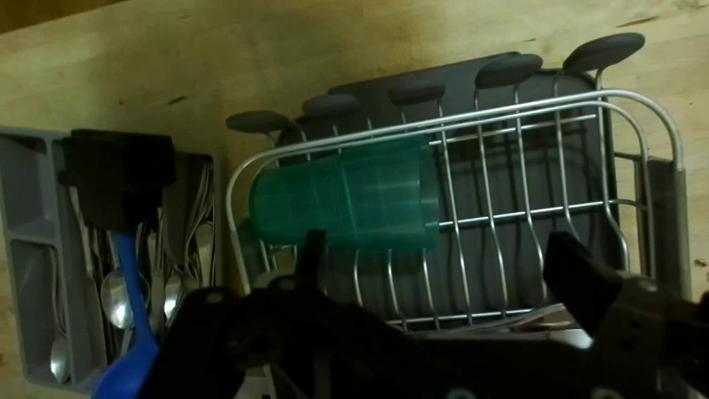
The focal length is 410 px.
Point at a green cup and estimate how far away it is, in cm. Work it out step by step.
Location: (360, 193)
Endpoints: (251, 217), (437, 190)
Size in the image = sqrt((437 - 251)**2 + (217 - 190)**2) = 188 px
Physical size ~ 14.8 cm
Distance = focal length * physical size / size in the image = 410 * 14.8 / 188 = 32.3 cm
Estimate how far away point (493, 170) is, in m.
0.362
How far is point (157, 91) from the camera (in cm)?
43.6
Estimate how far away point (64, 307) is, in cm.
46.1
